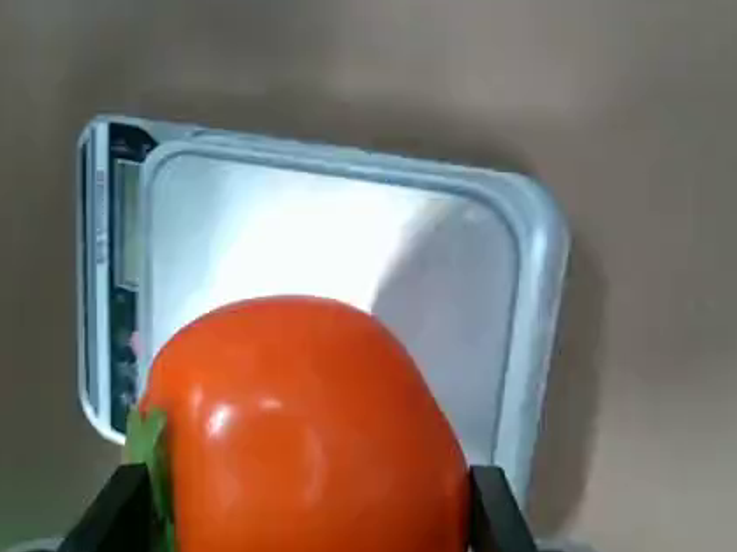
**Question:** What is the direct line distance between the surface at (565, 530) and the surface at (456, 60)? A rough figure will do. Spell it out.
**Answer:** Sixteen centimetres.

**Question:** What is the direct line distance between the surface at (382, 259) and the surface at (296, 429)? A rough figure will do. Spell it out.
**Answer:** Nine centimetres.

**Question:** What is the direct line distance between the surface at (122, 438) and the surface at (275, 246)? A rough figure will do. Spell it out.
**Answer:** Thirteen centimetres.

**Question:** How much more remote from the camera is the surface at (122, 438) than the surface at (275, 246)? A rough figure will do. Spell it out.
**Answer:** Eight centimetres.

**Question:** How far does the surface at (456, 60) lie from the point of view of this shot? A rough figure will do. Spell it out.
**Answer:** Twenty-two centimetres.

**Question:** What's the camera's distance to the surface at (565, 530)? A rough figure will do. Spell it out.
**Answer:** Twenty-four centimetres.

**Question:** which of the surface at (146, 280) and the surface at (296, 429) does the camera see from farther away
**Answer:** The surface at (146, 280).

